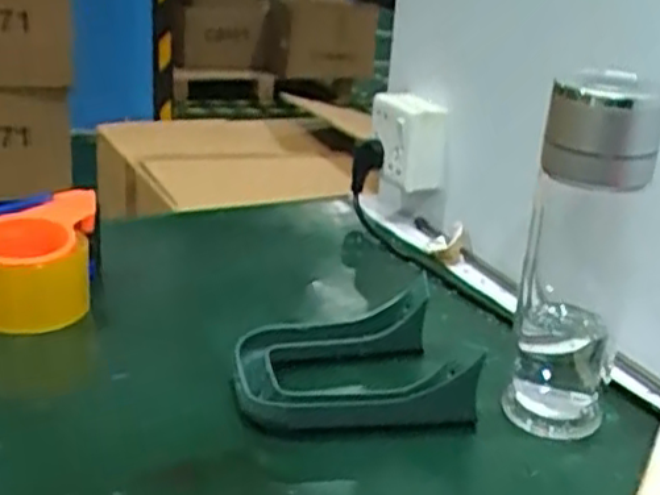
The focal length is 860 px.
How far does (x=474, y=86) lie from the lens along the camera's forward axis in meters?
0.984

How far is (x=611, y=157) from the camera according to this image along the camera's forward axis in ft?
1.686

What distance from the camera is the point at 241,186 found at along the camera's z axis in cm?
118.1

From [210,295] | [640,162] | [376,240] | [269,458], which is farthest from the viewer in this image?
[376,240]

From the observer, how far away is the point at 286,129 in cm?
127.4

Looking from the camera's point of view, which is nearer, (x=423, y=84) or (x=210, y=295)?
(x=210, y=295)

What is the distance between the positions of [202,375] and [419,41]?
470 millimetres

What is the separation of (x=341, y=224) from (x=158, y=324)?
0.820 ft

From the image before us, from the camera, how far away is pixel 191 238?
0.862m

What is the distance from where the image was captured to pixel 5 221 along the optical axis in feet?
2.268

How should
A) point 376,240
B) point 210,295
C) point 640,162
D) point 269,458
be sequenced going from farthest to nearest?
point 376,240
point 210,295
point 269,458
point 640,162

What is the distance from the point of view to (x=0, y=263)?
0.661 m

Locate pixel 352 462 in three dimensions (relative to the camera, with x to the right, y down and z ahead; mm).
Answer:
(14, 138, 550)

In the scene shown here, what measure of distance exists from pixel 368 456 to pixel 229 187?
26.58 inches

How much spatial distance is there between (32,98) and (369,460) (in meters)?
2.127

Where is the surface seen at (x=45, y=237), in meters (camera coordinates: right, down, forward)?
(-0.231, -0.008, 0.699)

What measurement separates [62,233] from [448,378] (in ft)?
1.123

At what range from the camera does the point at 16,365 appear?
715mm

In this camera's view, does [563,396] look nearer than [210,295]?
Yes

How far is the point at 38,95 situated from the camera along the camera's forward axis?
93.07 inches

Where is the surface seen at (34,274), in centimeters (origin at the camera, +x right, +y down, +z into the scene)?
(-23.0, 2.1, 67.3)

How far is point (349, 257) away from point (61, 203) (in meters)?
0.275
